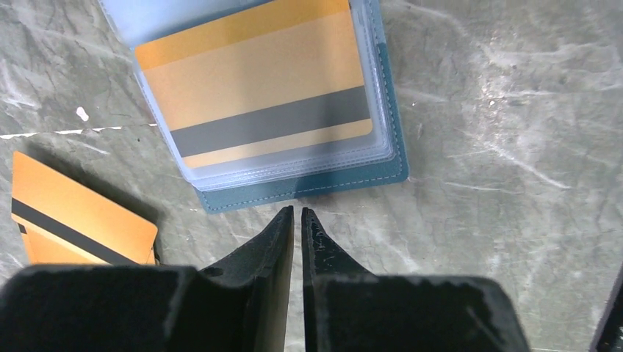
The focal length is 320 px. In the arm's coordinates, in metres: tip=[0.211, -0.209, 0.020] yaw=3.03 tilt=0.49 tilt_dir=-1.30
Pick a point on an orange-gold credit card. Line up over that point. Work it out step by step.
Orange-gold credit card: at (253, 76)
Going straight down, the gripper lands at: (303, 202)
Error right in the picture: about -0.016 m
Error up in the picture: about 0.063 m
Picture right, in the arm's axes = (cos(yaw), sin(yaw)) = (cos(3.03), sin(3.03)) = (-0.994, 0.111)
Picture up, in the arm's axes = (-sin(yaw), cos(yaw)) = (-0.111, -0.994)
Move = error right * picture right + error up * picture up = -0.016 * (-0.994, 0.111) + 0.063 * (-0.111, -0.994) = (0.009, -0.064) m
Goal = tip + move = (0.211, -0.209) + (0.009, -0.064) = (0.220, -0.273) m
Length of the move = sqrt(0.009^2 + (-0.064)^2) = 0.065 m
Lined up before the move (within 0.02 m)? 0.065 >= 0.02, so no
